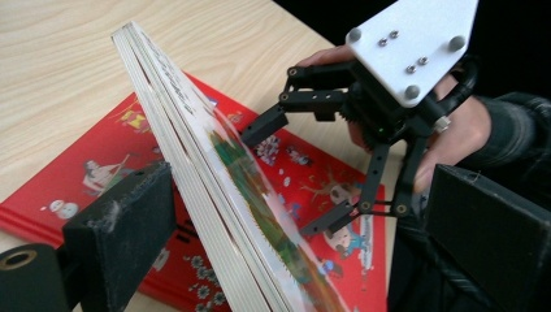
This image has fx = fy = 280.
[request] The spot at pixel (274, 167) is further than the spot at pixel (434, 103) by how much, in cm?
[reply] 6.3
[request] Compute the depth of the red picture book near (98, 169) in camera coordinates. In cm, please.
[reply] 17.5
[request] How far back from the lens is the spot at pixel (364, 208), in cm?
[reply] 18.6
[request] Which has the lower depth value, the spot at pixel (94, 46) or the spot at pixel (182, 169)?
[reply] spot at pixel (182, 169)
